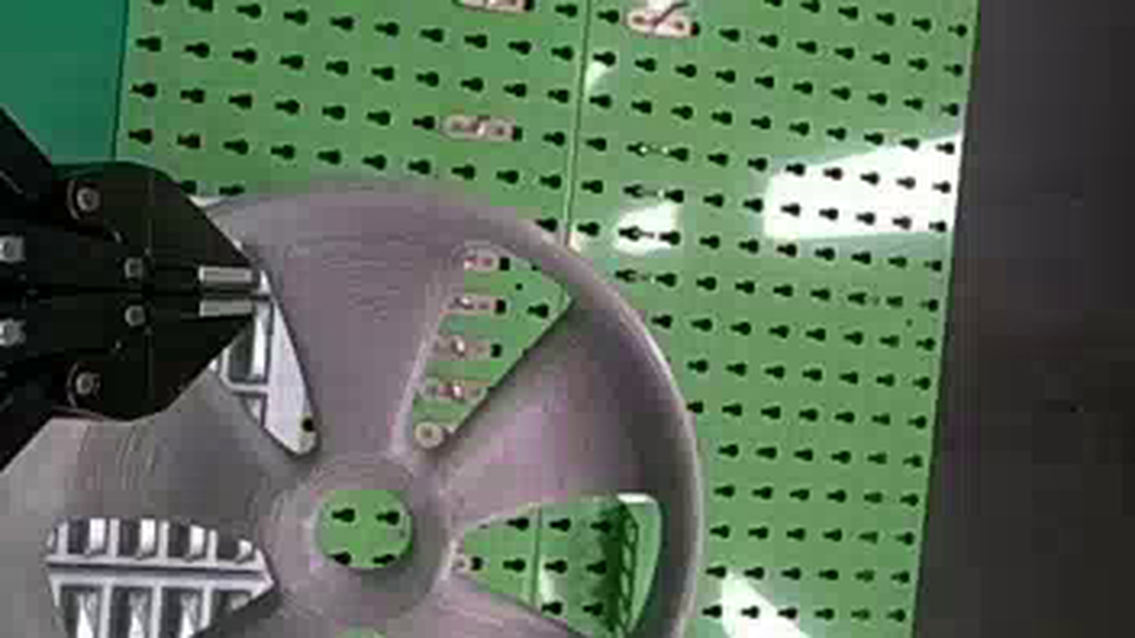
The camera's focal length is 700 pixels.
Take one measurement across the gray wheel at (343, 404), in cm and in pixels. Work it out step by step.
Physical size ≈ 18.1 cm
Endpoints: (343, 188), (343, 629)
Size in pixels = 629 - 188 = 441 px
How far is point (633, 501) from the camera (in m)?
0.835
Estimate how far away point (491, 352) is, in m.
0.803
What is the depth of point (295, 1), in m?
0.760
